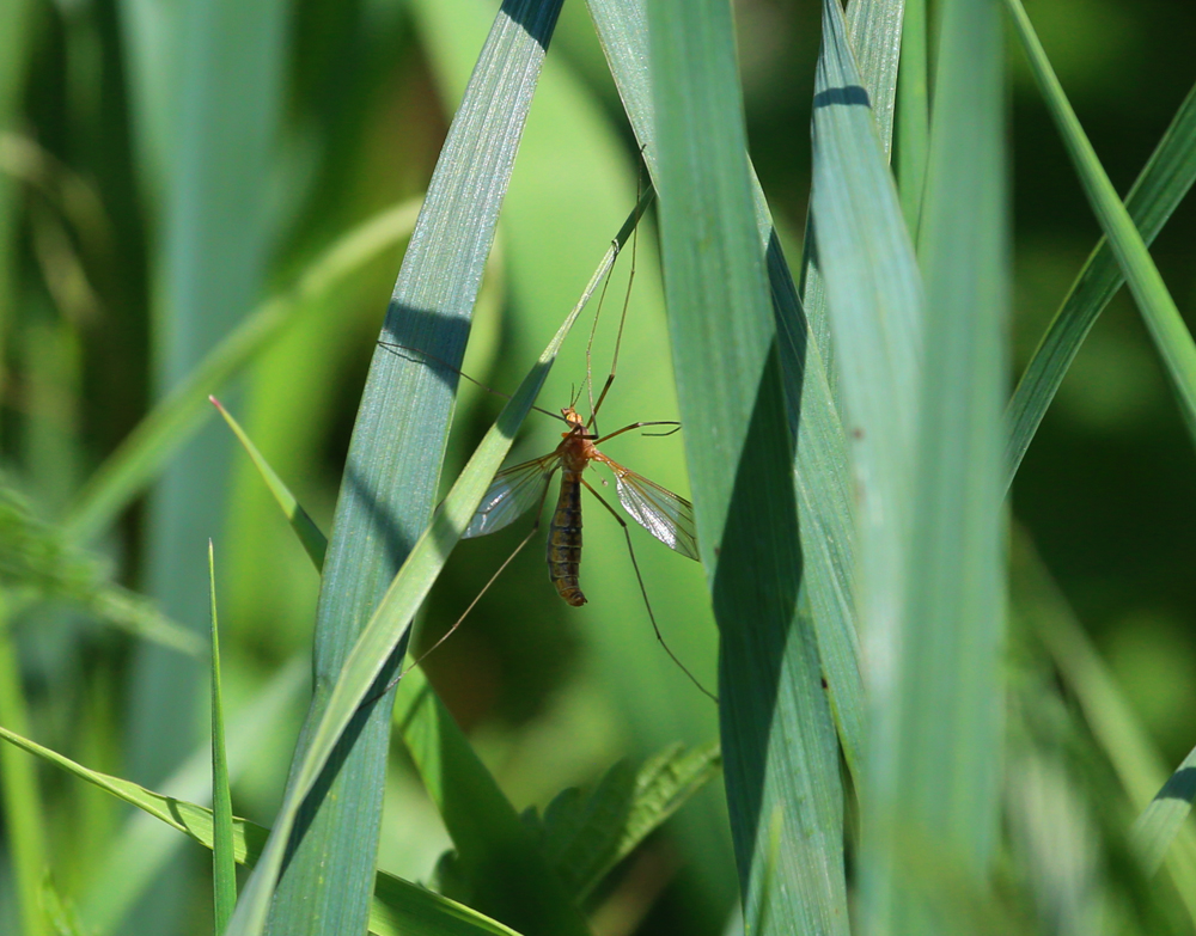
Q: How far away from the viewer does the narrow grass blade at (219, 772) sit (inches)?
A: 5 in
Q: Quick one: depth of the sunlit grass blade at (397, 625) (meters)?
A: 0.13 m
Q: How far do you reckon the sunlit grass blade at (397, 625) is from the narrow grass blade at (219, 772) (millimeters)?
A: 24 mm
